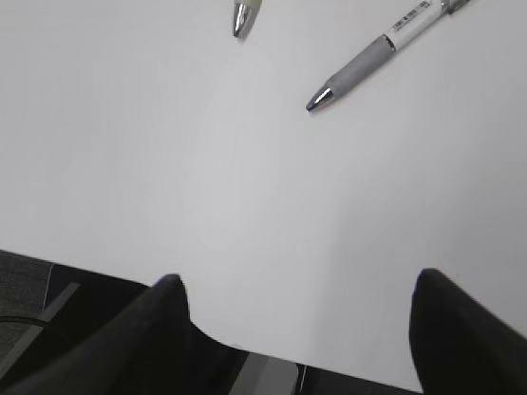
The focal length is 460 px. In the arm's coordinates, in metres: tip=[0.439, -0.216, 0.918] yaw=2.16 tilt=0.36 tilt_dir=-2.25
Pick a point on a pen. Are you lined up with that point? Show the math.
Pen: at (367, 65)
Going straight down, the gripper lands at: (323, 236)
Offset right in the image ≈ 0.022 m
Offset up in the image ≈ 0.089 m
Image right, in the arm's axes = (cos(yaw), sin(yaw)) = (cos(2.16), sin(2.16)) = (-0.556, 0.831)
Image up, in the arm's axes = (-sin(yaw), cos(yaw)) = (-0.831, -0.556)
Move = offset right × image right + offset up × image up = 0.022 × (-0.556, 0.831) + 0.089 × (-0.831, -0.556) = (-0.086, -0.031) m
New position = tip + move = (0.439, -0.216) + (-0.086, -0.031) = (0.353, -0.247) m
Length of the move = √((-0.086)² + (-0.031)²) = 0.091 m
Lined up (within 0.02 m)? 0.091 ≥ 0.02, so no
